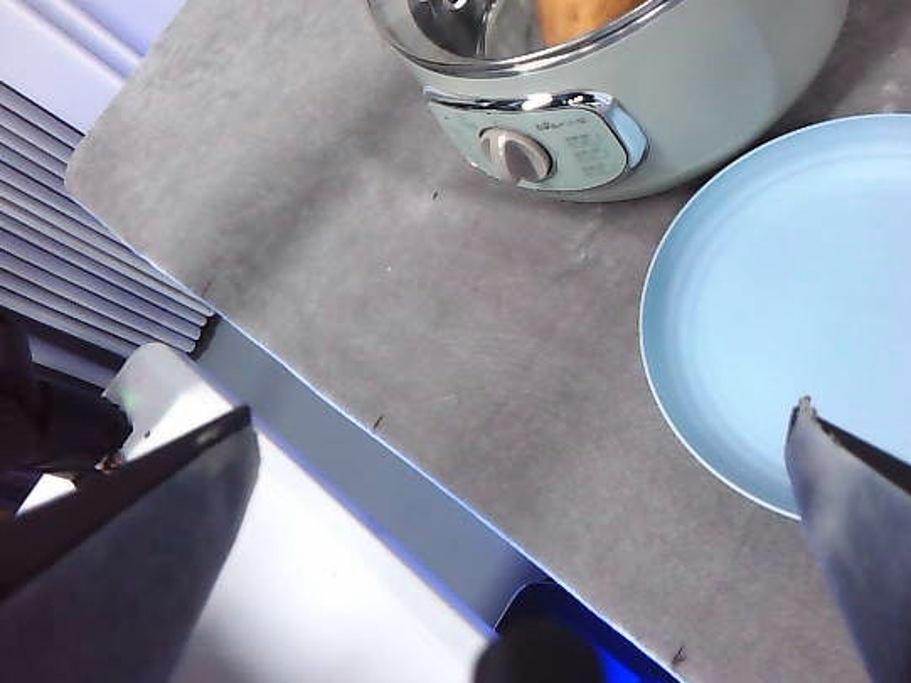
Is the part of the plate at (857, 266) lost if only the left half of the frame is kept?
Yes.
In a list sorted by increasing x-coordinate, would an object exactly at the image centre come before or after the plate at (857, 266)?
Before.
